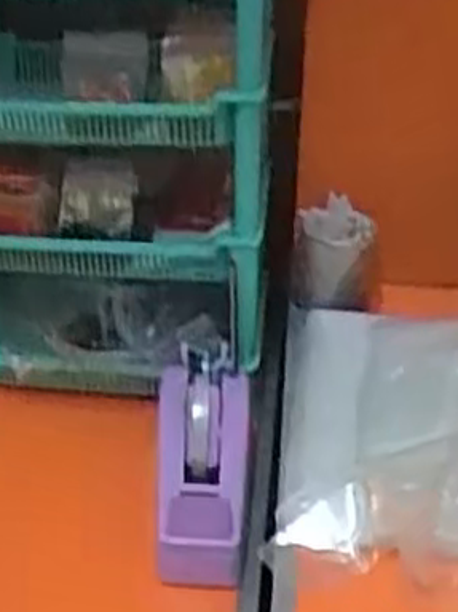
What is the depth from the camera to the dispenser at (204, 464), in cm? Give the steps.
Opposite edges: (202, 348), (202, 586)
Actual size across the line of sight ≈ 20.5 cm
Size in the image = 586 − 348 = 238 px
Focal length ≈ 1070 px
Depth = focal length × actual size ÷ size in the image = 1070 × 20.5 ÷ 238 = 92.2 cm
